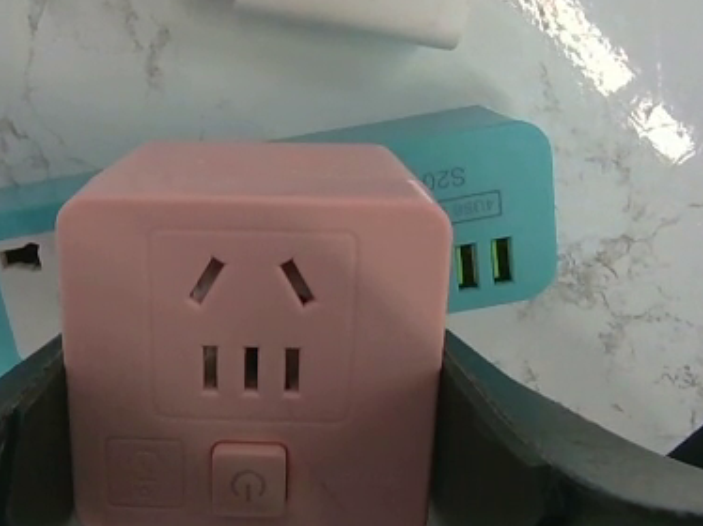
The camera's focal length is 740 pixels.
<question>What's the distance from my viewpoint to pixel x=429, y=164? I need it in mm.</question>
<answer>186</answer>
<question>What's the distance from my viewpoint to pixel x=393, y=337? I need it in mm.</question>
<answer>113</answer>
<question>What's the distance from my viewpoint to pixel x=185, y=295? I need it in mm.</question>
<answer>108</answer>
